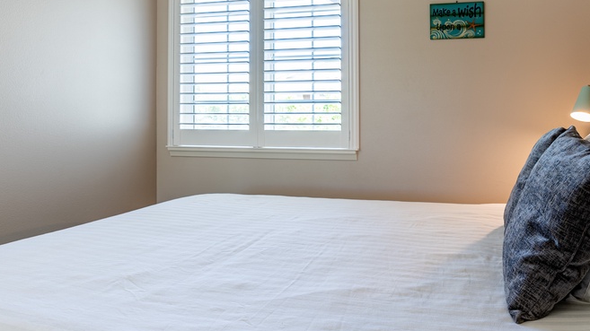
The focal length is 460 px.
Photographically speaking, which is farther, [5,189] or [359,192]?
[359,192]

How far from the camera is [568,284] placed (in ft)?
3.08

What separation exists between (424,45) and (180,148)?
184 cm

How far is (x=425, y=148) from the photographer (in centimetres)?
279

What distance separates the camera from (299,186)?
10.2 ft

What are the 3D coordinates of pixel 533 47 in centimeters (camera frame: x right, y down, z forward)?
(139, -68, 253)

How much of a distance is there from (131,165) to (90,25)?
3.13 feet

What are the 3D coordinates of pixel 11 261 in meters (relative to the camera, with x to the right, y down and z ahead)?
(-0.80, 0.27, 1.37)

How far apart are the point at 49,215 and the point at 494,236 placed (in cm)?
238

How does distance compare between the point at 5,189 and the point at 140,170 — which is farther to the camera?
the point at 140,170

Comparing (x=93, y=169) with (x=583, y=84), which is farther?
(x=93, y=169)

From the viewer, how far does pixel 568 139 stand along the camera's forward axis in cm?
126

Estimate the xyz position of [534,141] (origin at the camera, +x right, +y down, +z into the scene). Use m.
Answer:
(1.40, -0.14, 2.56)

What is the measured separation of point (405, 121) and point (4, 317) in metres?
2.30

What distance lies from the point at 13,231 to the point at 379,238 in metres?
1.98

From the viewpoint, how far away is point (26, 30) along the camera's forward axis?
2.51 m

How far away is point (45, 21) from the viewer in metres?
2.61

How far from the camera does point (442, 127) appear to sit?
2.74 metres

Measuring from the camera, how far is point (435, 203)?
2516mm

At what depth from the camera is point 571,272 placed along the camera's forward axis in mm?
935

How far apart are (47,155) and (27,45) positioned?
0.61m
